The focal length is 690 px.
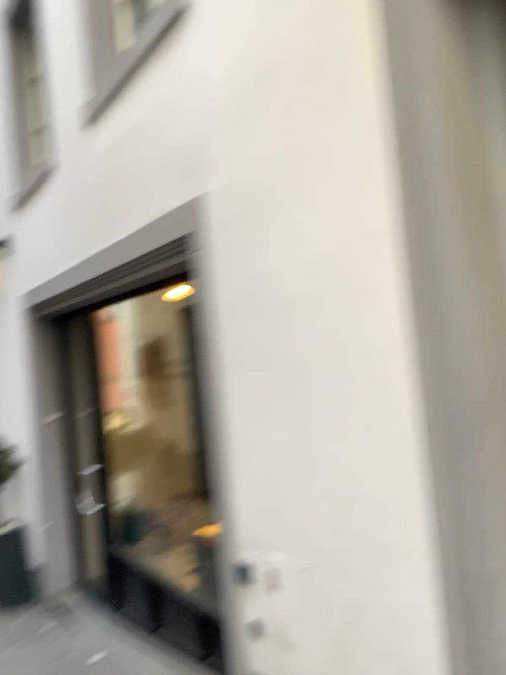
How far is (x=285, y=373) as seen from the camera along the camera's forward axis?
7.73ft

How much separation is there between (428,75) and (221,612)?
224 cm

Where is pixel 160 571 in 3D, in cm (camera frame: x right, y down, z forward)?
(-60, 152, 455)

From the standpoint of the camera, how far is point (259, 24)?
2.29 meters

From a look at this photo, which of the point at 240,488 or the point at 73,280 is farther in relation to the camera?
the point at 73,280

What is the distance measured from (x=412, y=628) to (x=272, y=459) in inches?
29.6

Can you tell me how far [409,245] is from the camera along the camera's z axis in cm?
184

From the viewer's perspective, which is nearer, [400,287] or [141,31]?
[400,287]

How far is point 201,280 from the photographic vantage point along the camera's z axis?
278cm

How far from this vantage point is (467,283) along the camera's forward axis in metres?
1.78

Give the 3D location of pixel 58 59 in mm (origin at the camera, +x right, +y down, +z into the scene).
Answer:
(-1246, -1773, 4300)

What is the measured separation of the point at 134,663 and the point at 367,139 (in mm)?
3543

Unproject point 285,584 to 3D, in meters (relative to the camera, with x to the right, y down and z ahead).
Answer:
(0.11, 0.87, 2.47)

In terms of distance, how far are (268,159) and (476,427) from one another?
1.13 m

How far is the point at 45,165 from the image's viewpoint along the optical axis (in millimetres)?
4704

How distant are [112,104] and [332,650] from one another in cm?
277

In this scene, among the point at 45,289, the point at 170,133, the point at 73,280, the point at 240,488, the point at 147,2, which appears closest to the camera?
the point at 240,488

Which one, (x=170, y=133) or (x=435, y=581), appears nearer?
(x=435, y=581)

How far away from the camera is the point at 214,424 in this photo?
2783 mm

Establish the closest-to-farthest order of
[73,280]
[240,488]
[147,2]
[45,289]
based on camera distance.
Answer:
[240,488] → [147,2] → [73,280] → [45,289]

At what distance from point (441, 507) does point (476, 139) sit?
0.99 metres

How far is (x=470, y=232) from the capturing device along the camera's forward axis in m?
1.81

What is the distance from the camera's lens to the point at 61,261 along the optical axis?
450cm
